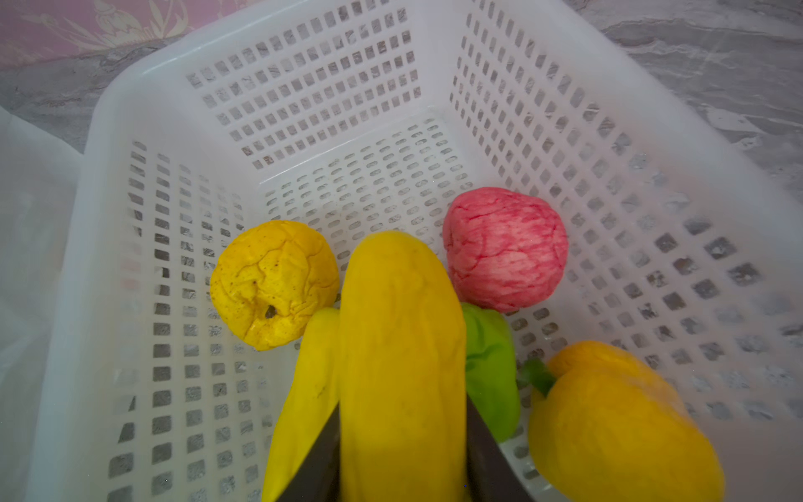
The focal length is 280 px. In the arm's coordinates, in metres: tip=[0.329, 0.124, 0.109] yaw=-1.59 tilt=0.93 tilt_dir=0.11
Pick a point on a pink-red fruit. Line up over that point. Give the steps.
Pink-red fruit: pixel (504, 247)
Going straight down, the gripper lands at: (400, 405)
Offset right in the picture ≈ 0.048 m
Offset up in the picture ≈ 0.064 m
Picture right, in the arm's axes = (cos(yaw), sin(yaw)) = (cos(-1.59), sin(-1.59)) = (-0.019, -1.000)
Picture up, in the arm's axes = (-sin(yaw), cos(yaw)) = (1.000, -0.019)
Move = offset right × picture right + offset up × picture up = 0.048 × (-0.019, -1.000) + 0.064 × (1.000, -0.019) = (0.063, -0.049) m
Target = tip + move = (0.329, 0.124) + (0.063, -0.049) = (0.392, 0.075) m
Distance to move = √(0.063² + (-0.049)²) = 0.080 m
Lined up already (within 0.02 m)? 0.080 ≥ 0.02, so no
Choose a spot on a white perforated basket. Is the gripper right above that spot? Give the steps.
White perforated basket: pixel (304, 87)
Going straight down, the gripper lands at: (400, 405)
Offset right in the picture ≈ -0.083 m
Offset up in the picture ≈ 0.209 m
Picture right, in the arm's axes = (cos(yaw), sin(yaw)) = (cos(-1.59), sin(-1.59)) = (-0.019, -1.000)
Picture up, in the arm's axes = (-sin(yaw), cos(yaw)) = (1.000, -0.019)
Move = offset right × picture right + offset up × picture up = -0.083 × (-0.019, -1.000) + 0.209 × (1.000, -0.019) = (0.211, 0.079) m
Target = tip + move = (0.329, 0.124) + (0.211, 0.079) = (0.540, 0.203) m
Distance to move = √(0.211² + 0.079²) = 0.225 m
Lined up (within 0.02 m)? 0.225 ≥ 0.02, so no
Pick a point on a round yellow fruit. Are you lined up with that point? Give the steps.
Round yellow fruit: pixel (273, 282)
Going straight down, the gripper lands at: (400, 405)
Offset right in the picture ≈ -0.075 m
Offset up in the picture ≈ 0.055 m
Picture right, in the arm's axes = (cos(yaw), sin(yaw)) = (cos(-1.59), sin(-1.59)) = (-0.019, -1.000)
Picture up, in the arm's axes = (-sin(yaw), cos(yaw)) = (1.000, -0.019)
Move = offset right × picture right + offset up × picture up = -0.075 × (-0.019, -1.000) + 0.055 × (1.000, -0.019) = (0.056, 0.074) m
Target = tip + move = (0.329, 0.124) + (0.056, 0.074) = (0.385, 0.198) m
Distance to move = √(0.056² + 0.074²) = 0.093 m
Lined up (within 0.02 m)? 0.093 ≥ 0.02, so no
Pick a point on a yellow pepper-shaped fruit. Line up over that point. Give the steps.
Yellow pepper-shaped fruit: pixel (609, 412)
Going straight down, the gripper lands at: (400, 405)
Offset right in the picture ≈ 0.076 m
Offset up in the picture ≈ -0.004 m
Picture right, in the arm's axes = (cos(yaw), sin(yaw)) = (cos(-1.59), sin(-1.59)) = (-0.019, -1.000)
Picture up, in the arm's axes = (-sin(yaw), cos(yaw)) = (1.000, -0.019)
Move = offset right × picture right + offset up × picture up = 0.076 × (-0.019, -1.000) + (-0.004) × (1.000, -0.019) = (-0.005, -0.076) m
Target = tip + move = (0.329, 0.124) + (-0.005, -0.076) = (0.324, 0.048) m
Distance to move = √((-0.005)² + (-0.076)²) = 0.076 m
Lined up already (within 0.02 m)? 0.076 ≥ 0.02, so no
